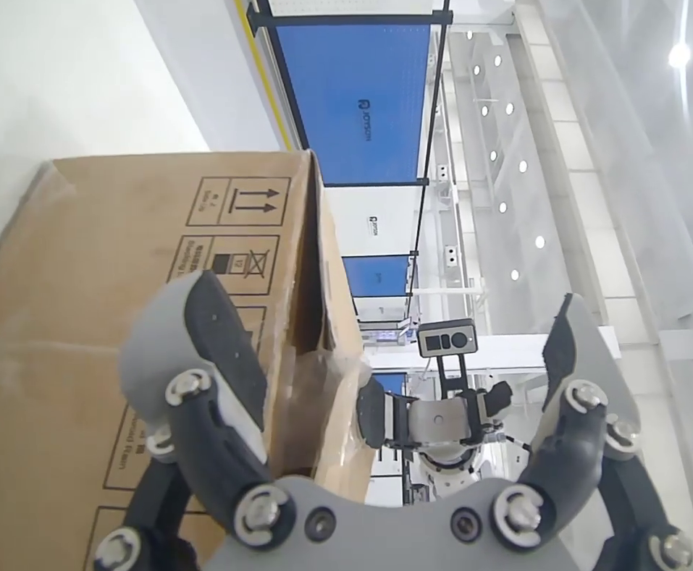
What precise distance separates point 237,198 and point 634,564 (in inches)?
7.85

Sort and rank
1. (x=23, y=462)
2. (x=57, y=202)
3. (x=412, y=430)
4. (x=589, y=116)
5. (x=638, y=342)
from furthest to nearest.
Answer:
(x=589, y=116) > (x=638, y=342) > (x=412, y=430) > (x=57, y=202) > (x=23, y=462)

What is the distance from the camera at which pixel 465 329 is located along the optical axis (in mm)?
373

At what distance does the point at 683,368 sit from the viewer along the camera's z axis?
3.54m

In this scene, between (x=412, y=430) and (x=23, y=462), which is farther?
(x=412, y=430)

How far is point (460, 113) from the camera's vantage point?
7.25m

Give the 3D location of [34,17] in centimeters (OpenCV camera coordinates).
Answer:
(-18.3, -15.6, 20.4)

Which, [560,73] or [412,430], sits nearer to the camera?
[412,430]

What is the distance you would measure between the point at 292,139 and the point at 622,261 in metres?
4.58

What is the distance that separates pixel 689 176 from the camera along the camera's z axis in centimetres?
340.4

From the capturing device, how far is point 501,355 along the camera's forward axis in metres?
4.48

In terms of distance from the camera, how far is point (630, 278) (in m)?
4.20

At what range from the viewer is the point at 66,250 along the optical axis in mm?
184

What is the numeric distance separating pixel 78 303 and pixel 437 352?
1.043 feet

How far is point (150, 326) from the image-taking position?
9.0 cm

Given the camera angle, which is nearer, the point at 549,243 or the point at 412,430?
the point at 412,430

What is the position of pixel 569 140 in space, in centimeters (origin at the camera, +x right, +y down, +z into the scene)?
(347.1, -228.3, 491.5)

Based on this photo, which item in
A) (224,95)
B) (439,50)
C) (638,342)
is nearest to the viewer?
(224,95)

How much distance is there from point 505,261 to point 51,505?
7.05m

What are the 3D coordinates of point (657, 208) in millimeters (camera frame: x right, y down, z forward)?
(3969, -998, 3828)

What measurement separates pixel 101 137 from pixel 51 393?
196mm

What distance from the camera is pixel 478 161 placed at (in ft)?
23.01
